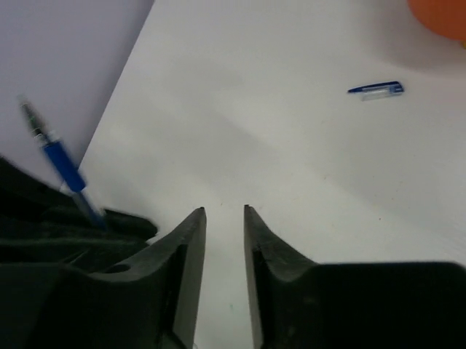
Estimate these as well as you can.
Q: hey which is nearer the gripper tips, the orange cup or the blue pen at (51, 145)?
A) the blue pen
B) the orange cup
A: A
